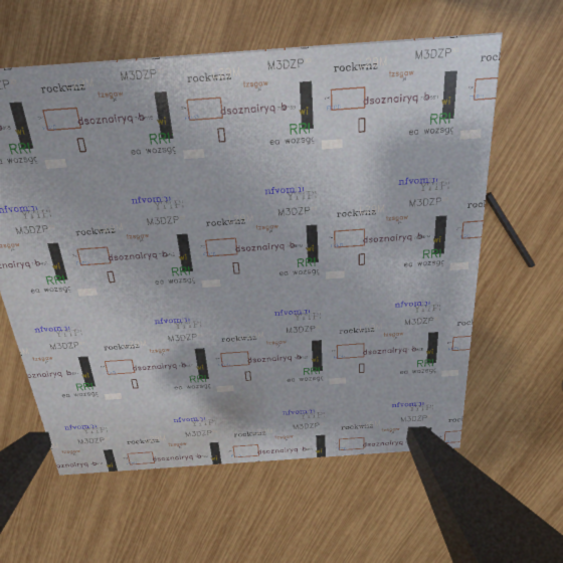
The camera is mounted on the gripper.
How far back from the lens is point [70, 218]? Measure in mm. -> About 170 millimetres from the camera.
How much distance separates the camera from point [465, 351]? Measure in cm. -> 19.5 centimetres.
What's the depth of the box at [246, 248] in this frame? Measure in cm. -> Close to 17.6 centimetres.
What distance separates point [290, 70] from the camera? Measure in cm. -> The camera is 15.3 centimetres from point [290, 70].
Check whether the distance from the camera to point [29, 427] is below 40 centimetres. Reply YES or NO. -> YES
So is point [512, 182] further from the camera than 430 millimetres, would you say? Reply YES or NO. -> NO
